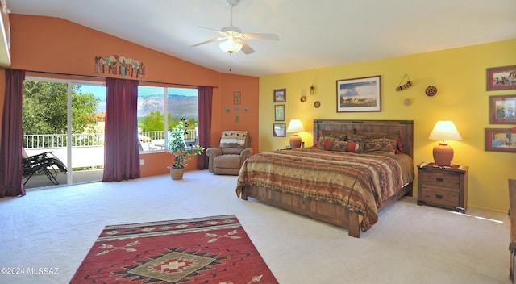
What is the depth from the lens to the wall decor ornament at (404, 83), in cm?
476.6
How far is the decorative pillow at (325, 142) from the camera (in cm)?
521.5
